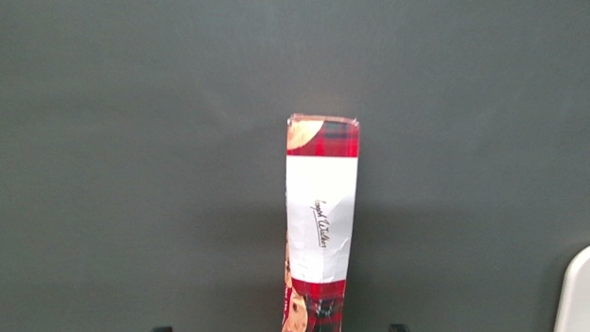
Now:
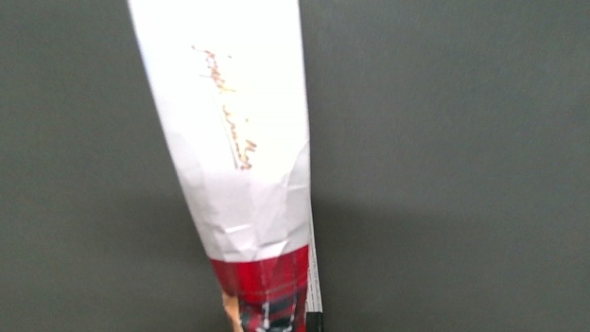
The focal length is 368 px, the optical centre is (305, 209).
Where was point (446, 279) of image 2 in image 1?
[415, 265]
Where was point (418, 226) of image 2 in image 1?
[391, 235]
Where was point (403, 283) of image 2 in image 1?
[389, 270]
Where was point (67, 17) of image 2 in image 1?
[183, 153]
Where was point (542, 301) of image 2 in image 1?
[479, 270]
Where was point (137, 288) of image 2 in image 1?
[233, 293]
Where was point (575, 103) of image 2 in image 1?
[471, 152]
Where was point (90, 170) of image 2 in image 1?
[201, 230]
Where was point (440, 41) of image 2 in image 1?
[384, 131]
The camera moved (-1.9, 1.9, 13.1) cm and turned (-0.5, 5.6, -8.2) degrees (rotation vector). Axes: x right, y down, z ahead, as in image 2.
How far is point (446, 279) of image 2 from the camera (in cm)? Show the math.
In image 1: (415, 265)
Lens distortion: small
Without the rotation = (415, 265) rotated by (0.5, -5.6, 8.2) degrees = (368, 273)
Shift in x = 368 − 446 = -78 px
Pixels from centre = 368 − 305 = 63 px
Depth = (focal length × move right − pixels from centre × move ahead) / shift = (368 × (-1.9) − 63 × 13.1) / (-78) = (-699.2 − 825.3) / (-78) = -1524.5 / (-78) = 19.5 cm
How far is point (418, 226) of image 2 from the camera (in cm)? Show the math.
In image 1: (391, 235)
Lens distortion: small
Without the rotation = (391, 235) rotated by (0.5, -5.6, 8.2) degrees = (350, 241)
Shift in x = 350 − 418 = -68 px
Pixels from centre = 350 − 305 = 45 px
Depth = (focal length × move right − pixels from centre × move ahead) / shift = (368 × (-1.9) − 45 × 13.1) / (-68) = (-699.2 − 589.5) / (-68) = -1288.7 / (-68) = 19.0 cm
